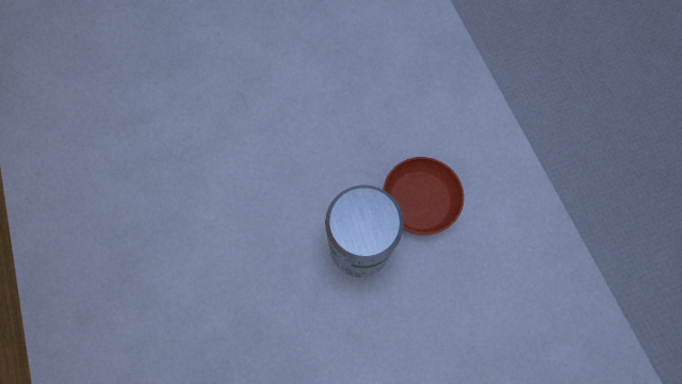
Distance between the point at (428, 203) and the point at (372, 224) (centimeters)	14.9
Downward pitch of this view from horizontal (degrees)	72
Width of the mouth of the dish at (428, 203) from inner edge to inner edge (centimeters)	8.4
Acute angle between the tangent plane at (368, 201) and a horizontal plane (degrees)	0
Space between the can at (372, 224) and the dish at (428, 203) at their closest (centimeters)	1.0
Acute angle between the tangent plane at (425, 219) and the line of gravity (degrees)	90
